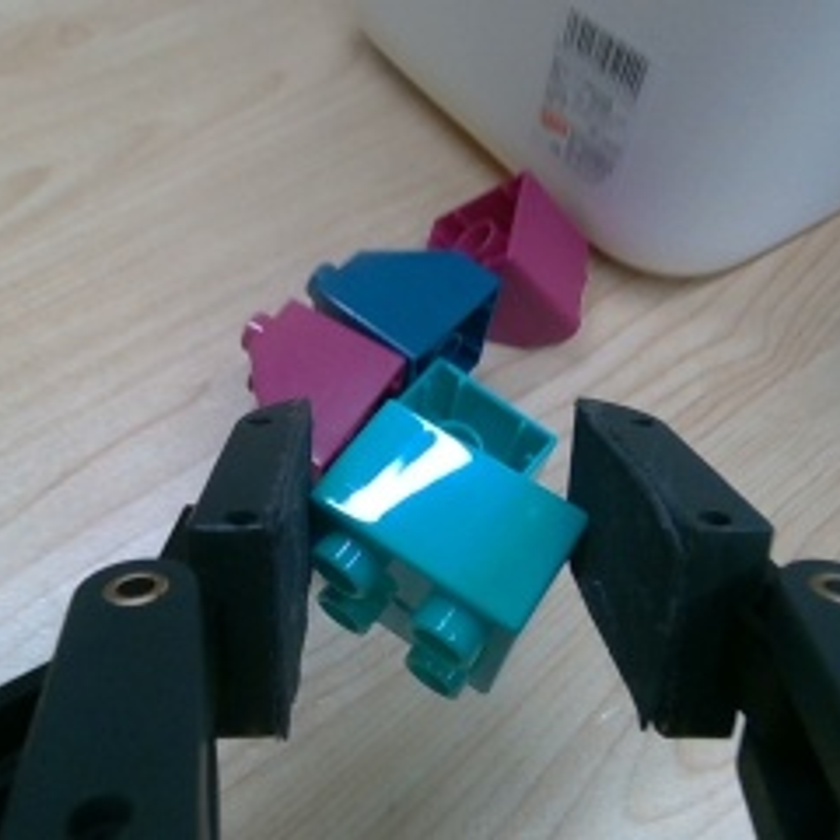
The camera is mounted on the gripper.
### Looking at the teal plastic building block located at (x=446, y=537), how wide is it?
Approximately 1.0 in.

